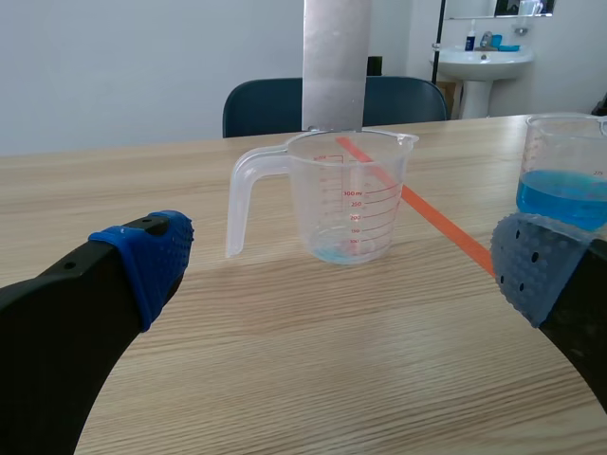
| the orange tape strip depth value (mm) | 312 |
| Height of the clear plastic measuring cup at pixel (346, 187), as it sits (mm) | 88 |
